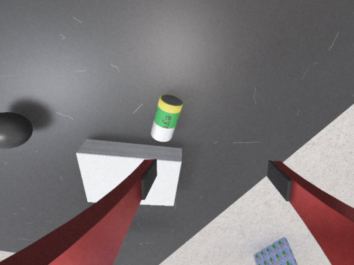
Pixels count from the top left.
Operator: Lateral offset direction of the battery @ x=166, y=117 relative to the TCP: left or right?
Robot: Left
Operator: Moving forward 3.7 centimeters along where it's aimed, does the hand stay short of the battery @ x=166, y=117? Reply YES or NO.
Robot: YES
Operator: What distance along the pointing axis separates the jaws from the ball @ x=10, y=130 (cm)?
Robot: ~6.1 centimeters
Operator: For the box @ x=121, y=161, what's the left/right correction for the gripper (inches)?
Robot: Left by 4.2 inches
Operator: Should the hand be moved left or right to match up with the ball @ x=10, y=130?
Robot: Left
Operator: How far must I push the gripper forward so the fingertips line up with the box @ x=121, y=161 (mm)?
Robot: ~91 millimeters
